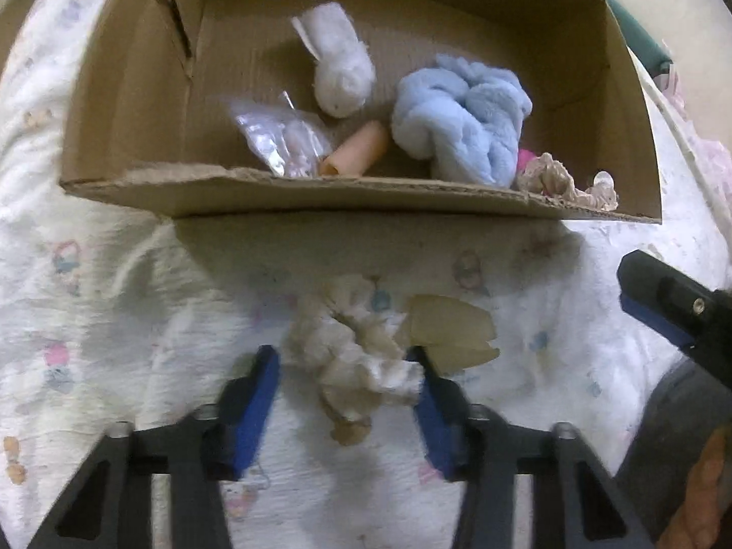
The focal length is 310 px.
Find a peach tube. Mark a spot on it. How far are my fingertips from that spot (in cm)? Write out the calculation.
Where the fingertips would meet: pixel (341, 351), depth ~ 13.1 cm
Peach tube: pixel (356, 156), depth ~ 13.7 cm
Ahead = object depth - fingertip depth = 13.7 - 13.1 = 0.6 cm
Right of the fingertips ~ 0.7 cm
Down from the fingertips ~ -8.7 cm
Straight-line distance = sqrt(ahead**2 + right**2 + down**2) = sqrt(0.6**2 + 0.7**2 + (-8.7)**2) = 8.7 cm
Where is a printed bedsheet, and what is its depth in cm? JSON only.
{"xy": [93, 331], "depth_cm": 10.4}
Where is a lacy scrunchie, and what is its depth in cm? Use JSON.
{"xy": [559, 179], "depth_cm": 11.4}
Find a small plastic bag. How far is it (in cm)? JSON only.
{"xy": [275, 139], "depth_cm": 12.3}
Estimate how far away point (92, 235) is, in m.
0.110
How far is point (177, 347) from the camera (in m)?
0.114
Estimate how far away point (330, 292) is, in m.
0.125
